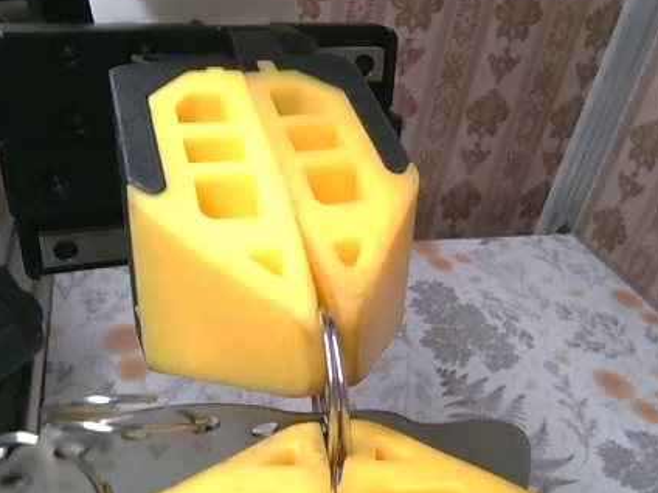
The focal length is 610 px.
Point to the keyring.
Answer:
(332, 352)

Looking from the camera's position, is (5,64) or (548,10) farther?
(548,10)

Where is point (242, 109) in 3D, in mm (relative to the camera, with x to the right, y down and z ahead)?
(-16, -26, 112)

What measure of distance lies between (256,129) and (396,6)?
0.649 meters

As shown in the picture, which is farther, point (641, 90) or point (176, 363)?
point (641, 90)

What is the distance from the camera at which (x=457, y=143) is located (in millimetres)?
835

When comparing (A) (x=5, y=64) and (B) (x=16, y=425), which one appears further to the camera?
(B) (x=16, y=425)

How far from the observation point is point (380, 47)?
0.162m

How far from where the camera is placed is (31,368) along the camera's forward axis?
510 millimetres

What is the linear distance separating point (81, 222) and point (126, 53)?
0.153ft

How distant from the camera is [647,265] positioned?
829 millimetres

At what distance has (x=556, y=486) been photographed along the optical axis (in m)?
0.517

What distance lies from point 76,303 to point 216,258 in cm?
57.3

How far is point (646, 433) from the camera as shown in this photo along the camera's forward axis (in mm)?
585

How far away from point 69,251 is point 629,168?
0.854m

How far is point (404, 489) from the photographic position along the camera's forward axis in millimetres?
72

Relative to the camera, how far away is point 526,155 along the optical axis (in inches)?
34.88

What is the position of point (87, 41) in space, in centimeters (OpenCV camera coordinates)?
(-5.1, -4.4, 12.6)
